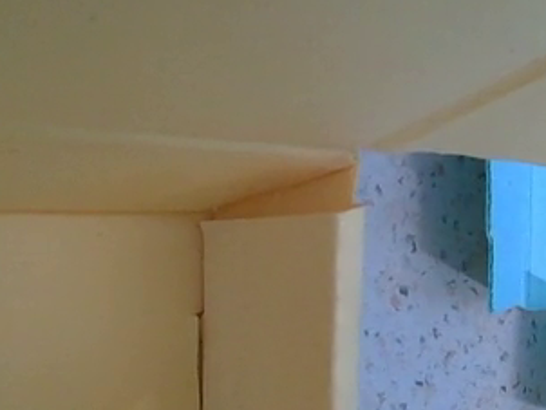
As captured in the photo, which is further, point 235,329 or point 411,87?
point 235,329

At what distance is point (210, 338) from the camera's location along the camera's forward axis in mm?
113

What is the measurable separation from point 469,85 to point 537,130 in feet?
0.067

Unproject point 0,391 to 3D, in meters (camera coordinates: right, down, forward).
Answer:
(-0.037, 0.026, 0.098)

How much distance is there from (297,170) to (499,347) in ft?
0.354

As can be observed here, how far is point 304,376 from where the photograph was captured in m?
0.090

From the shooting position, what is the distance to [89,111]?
2.66 inches

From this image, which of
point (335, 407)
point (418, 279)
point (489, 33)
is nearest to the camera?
point (489, 33)

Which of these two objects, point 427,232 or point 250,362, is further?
point 427,232

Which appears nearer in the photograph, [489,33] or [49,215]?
[489,33]

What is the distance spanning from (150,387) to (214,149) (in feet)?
0.155

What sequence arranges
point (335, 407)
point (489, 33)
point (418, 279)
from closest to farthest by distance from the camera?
point (489, 33), point (335, 407), point (418, 279)

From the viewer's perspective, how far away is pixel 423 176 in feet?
0.520

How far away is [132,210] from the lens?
0.107 meters

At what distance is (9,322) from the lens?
99 millimetres

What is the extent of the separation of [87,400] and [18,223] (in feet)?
0.091

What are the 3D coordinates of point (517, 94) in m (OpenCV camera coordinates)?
(0.026, -0.012, 0.075)

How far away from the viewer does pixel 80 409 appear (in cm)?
10.4

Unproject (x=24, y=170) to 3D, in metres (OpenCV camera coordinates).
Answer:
(-0.028, -0.004, 0.082)

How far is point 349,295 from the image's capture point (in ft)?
0.285

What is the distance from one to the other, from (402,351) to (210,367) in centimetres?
5.6

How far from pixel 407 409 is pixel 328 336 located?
76 millimetres

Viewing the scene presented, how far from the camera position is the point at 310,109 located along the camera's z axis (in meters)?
0.073
